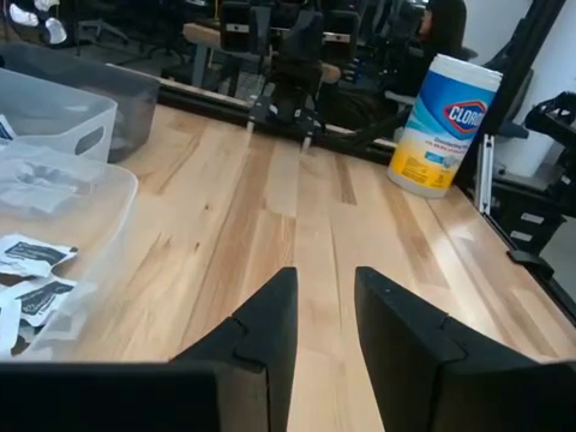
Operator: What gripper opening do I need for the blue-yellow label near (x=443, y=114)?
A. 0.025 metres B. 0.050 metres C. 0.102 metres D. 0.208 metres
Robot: C. 0.102 metres
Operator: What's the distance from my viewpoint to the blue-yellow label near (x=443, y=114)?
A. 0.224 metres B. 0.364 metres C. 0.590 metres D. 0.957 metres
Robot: C. 0.590 metres
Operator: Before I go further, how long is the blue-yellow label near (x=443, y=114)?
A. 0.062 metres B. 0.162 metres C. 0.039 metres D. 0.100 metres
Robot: B. 0.162 metres
